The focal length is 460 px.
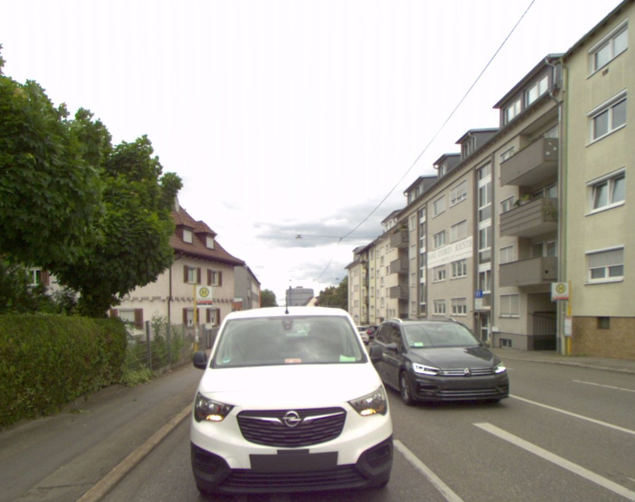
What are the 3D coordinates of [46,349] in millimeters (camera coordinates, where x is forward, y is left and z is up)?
(6738, 4218, -1527)

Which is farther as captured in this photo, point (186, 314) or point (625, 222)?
point (186, 314)

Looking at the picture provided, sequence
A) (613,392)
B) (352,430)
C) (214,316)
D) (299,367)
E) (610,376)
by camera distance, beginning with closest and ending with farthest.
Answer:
(352,430) → (299,367) → (613,392) → (610,376) → (214,316)

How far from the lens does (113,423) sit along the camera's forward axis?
7.15 metres

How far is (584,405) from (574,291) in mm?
13492

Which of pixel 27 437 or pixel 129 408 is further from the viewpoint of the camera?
pixel 129 408

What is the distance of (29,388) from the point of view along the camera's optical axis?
617 cm

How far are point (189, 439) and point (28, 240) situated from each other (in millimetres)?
3835

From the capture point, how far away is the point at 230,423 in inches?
132

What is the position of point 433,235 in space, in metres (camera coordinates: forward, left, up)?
(40.37, -9.74, 1.02)

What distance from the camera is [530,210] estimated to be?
2328 cm

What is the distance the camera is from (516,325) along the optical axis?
84.4 ft

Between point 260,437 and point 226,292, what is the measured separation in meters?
33.4

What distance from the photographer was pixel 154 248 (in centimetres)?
981

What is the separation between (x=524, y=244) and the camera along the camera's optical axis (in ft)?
85.2

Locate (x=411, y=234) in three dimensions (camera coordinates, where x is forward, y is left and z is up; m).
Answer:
(47.28, -9.21, 1.29)

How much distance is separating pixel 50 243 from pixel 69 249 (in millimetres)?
498

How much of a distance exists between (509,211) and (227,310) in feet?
69.9

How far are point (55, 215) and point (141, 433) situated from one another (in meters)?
3.35

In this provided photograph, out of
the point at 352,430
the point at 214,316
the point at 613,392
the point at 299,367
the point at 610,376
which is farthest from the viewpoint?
the point at 214,316

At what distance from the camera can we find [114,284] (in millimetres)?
9514

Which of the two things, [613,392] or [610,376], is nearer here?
[613,392]

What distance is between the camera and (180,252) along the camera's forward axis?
94.3 ft
